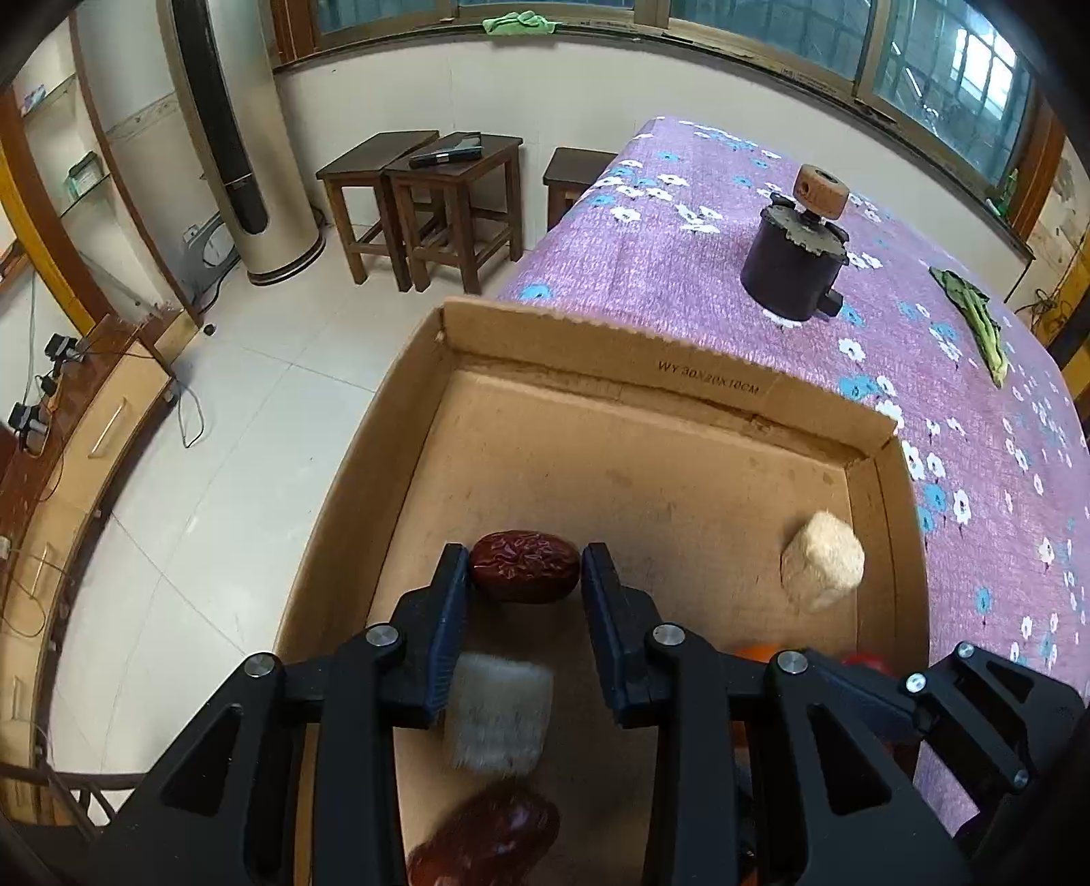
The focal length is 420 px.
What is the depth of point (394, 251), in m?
1.201
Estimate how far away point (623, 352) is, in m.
0.142
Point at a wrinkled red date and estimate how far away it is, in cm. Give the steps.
Location: (522, 565)
Endpoints: (524, 530), (524, 604)
Apparent span = 604 - 530 = 74 px
Real span ≈ 2.1 cm
Depth = focal length × real span / apparent span = 420 × 2.1 / 74 = 11.9 cm
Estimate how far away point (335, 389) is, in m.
1.134
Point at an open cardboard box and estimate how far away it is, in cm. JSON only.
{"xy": [612, 354], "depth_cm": 14.4}
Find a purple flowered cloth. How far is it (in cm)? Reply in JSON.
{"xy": [680, 285], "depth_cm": 21.3}
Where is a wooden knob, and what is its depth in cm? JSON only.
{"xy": [819, 193], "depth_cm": 15.8}
